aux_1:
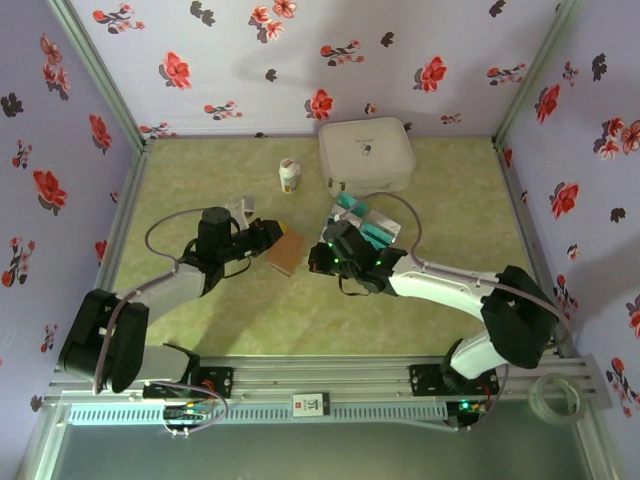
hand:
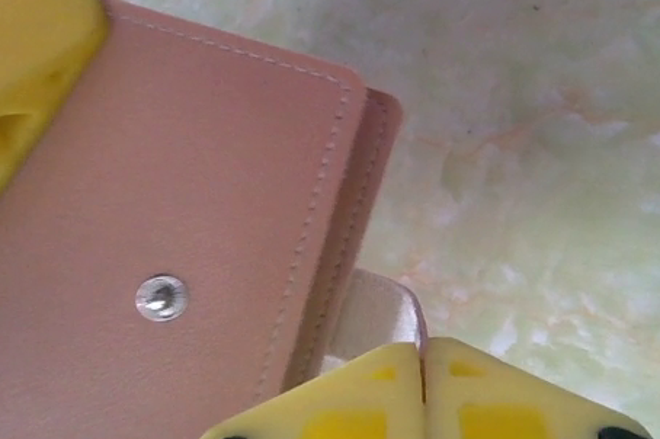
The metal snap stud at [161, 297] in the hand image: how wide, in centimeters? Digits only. 1.0
